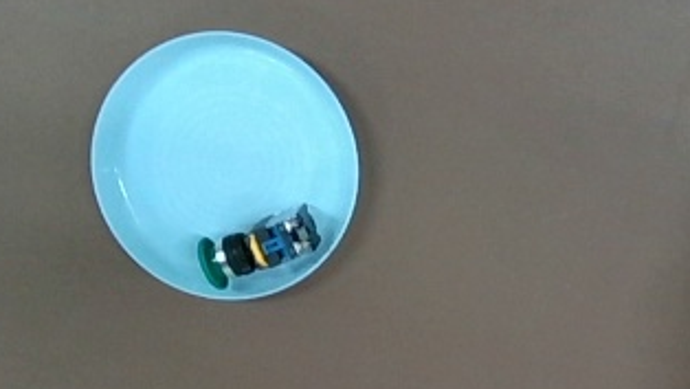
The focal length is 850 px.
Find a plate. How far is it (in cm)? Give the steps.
Location: (223, 135)
Opposite edges: (163, 43), (285, 287)
Size in pixels = sqrt((285 - 163)^2 + (287 - 43)^2) = 273 px
Physical size ≈ 18.5 cm
Distance = focal length * physical size / size in pixels = 850 * 18.5 / 273 = 57.6 cm
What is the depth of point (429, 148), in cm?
59.1
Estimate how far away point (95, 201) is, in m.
0.608
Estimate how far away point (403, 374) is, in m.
0.625
